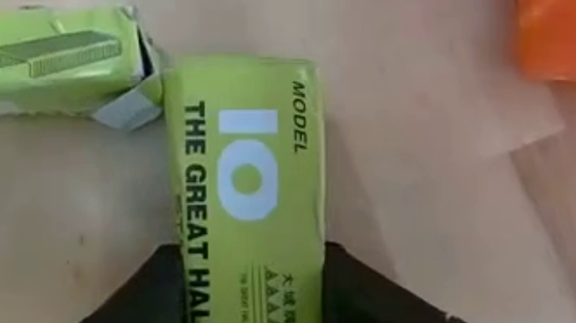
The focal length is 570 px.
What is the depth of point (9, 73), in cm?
8.0
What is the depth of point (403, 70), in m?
0.110
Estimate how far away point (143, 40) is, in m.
0.081
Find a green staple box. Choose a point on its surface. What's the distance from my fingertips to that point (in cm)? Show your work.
Where the fingertips would meet: pixel (262, 279), depth ≈ 10.9 cm
Green staple box: pixel (245, 108), depth ≈ 9.1 cm
Forward = object depth - fingertip depth = 9.1 - 10.9 = -1.8 cm
Right of the fingertips ≈ -0.5 cm
Down from the fingertips ≈ -3.0 cm
Total distance = √(forward² + right² + down²) = √((-1.8)² + (-0.5)² + (-3.0)²) = 3.5 cm
